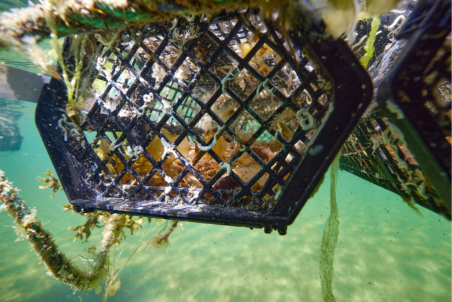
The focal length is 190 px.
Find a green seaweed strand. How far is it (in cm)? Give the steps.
Location: (370, 42)
Edge pixels: (364, 68), (377, 16)
Size in pixels = sqrt((377 - 364)^2 + (68 - 16)^2) = 54 px
Real size ≈ 4.8 cm
Depth = focal length * real size / size in pixels = 190 * 4.8 / 54 = 16.9 cm
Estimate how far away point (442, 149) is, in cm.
9.3
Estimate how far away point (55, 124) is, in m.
0.167
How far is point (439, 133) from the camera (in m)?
0.094
